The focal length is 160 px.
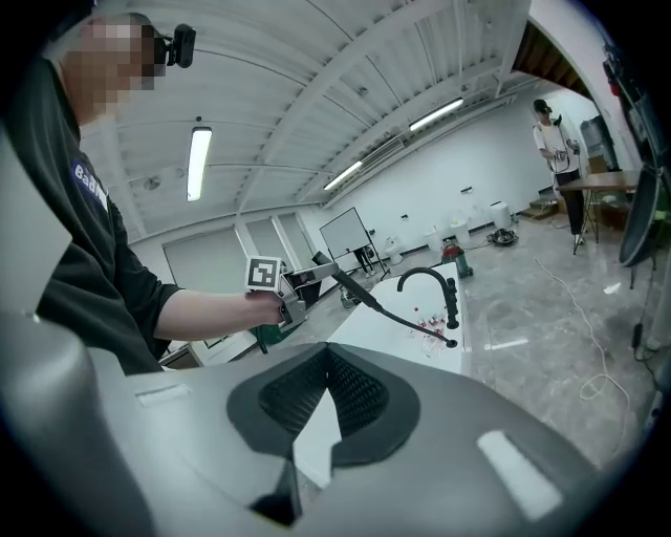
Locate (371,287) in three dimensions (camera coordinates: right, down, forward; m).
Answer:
(0.838, 0.494, 3.305)

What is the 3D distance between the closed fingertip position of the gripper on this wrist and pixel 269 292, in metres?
0.220

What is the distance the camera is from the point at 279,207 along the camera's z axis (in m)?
4.246

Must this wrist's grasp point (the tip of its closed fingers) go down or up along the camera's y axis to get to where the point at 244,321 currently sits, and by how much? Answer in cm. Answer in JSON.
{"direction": "down", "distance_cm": 5.6}

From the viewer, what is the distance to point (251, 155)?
2.063m

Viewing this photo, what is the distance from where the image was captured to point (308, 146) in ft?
8.195

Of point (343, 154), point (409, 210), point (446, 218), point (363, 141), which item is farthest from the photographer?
point (409, 210)

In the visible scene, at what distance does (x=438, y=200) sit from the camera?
139.90 inches

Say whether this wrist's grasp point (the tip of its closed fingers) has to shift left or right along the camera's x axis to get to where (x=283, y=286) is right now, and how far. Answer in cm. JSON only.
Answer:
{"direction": "left", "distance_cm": 8.6}

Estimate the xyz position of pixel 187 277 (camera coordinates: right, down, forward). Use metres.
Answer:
(-2.849, 0.249, 2.463)

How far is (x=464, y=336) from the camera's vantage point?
2.033 ft

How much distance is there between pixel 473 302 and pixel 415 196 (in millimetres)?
3492

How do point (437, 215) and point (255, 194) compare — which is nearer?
point (255, 194)

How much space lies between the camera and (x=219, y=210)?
2868mm

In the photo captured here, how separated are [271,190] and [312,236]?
1.880 meters

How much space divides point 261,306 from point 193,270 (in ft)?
11.476

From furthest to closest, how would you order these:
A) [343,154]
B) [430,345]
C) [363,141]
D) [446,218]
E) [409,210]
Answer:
[409,210], [446,218], [343,154], [363,141], [430,345]

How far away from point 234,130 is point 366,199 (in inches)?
158.33

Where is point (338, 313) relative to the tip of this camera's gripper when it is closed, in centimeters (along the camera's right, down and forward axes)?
(11.7, 87.5, 285.7)

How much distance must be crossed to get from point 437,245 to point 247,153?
4.247m

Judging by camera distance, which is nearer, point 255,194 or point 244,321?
point 244,321

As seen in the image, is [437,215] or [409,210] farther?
[409,210]

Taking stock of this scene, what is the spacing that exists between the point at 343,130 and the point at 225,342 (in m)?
4.580

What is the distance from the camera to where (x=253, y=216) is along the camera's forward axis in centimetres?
366.1

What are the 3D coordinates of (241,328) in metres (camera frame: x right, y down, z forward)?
(-0.180, 0.127, 0.278)

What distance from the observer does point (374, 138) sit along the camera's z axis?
8.729 feet

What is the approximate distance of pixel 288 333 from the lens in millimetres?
2903
